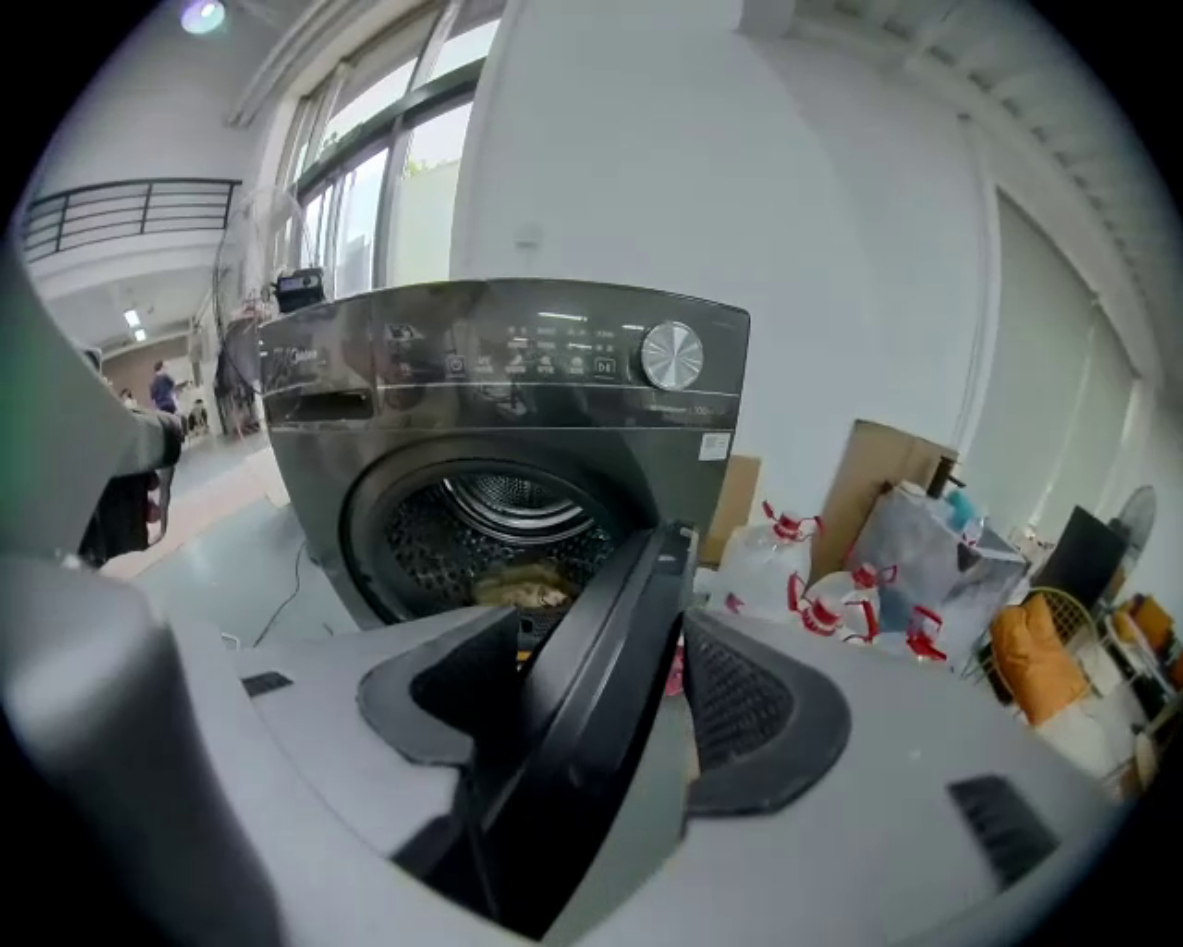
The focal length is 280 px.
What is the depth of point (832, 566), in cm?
104.4
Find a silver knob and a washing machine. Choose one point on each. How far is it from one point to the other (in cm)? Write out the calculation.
Silver knob: at (671, 357), depth ≈ 25.4 cm
Washing machine: at (498, 368), depth ≈ 24.2 cm
Gap across the image ≈ 16.5 cm
Depth gap = 25.4 - 24.2 = 1.2 cm
Total distance = √(gap across the image² + depth gap²) = √(16.5² + 1.2²) = 16.5 cm
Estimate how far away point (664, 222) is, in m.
0.770
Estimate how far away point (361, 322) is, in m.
0.206
